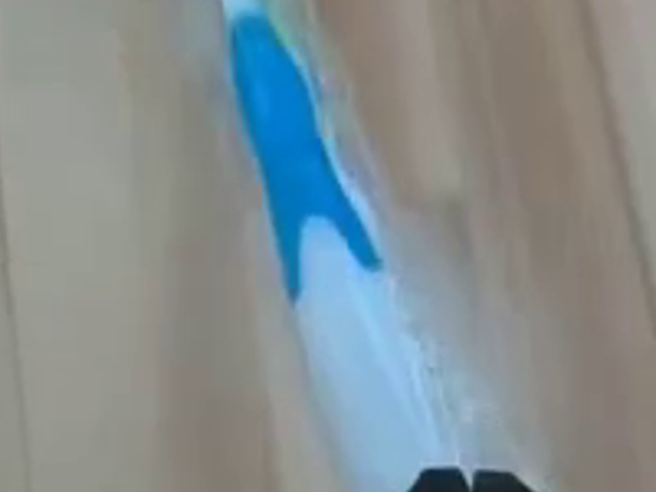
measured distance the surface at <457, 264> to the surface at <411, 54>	1.8in
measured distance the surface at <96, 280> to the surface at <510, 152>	3.3in
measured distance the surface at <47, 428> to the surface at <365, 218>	2.8in
